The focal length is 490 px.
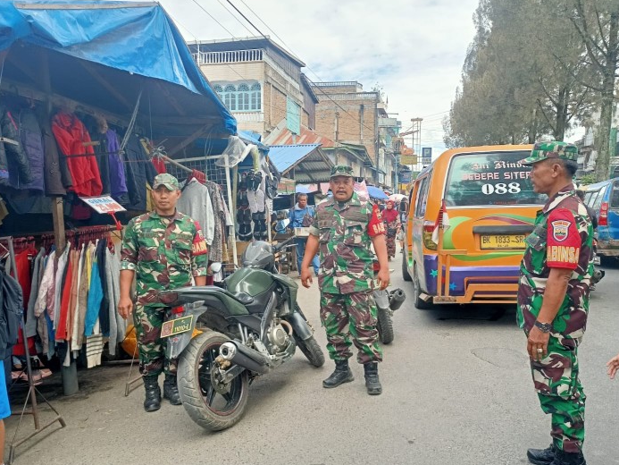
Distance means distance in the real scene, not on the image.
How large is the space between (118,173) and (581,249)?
4.58 m

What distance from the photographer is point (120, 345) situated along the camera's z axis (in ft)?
17.0

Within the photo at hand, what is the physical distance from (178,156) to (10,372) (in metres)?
4.58

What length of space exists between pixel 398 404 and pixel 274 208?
1157 cm

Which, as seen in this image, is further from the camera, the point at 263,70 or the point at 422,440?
the point at 263,70

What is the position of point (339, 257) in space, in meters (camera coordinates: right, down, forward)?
(0.25, 0.21, 4.07)

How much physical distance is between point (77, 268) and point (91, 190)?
111 centimetres

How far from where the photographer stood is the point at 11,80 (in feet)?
13.5

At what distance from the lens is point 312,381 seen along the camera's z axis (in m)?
4.40

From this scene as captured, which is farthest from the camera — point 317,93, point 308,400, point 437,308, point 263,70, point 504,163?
point 317,93

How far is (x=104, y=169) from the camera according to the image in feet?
17.3

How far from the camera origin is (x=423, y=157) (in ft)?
188

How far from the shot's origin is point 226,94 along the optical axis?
83.5 feet

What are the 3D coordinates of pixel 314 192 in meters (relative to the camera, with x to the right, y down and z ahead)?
(0.20, -1.42, 17.55)

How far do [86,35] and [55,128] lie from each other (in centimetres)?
152

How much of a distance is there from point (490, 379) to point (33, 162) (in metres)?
4.33

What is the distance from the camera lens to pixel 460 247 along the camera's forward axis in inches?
217

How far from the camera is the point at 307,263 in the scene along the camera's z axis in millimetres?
4356

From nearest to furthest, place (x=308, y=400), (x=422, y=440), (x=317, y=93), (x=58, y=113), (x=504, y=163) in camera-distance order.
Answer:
1. (x=422, y=440)
2. (x=308, y=400)
3. (x=58, y=113)
4. (x=504, y=163)
5. (x=317, y=93)

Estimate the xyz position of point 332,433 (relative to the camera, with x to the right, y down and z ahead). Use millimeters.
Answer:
(159, 1367, 3295)

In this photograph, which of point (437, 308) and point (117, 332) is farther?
point (437, 308)

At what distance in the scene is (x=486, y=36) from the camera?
109 feet

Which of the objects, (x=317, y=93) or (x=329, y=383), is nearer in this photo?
(x=329, y=383)
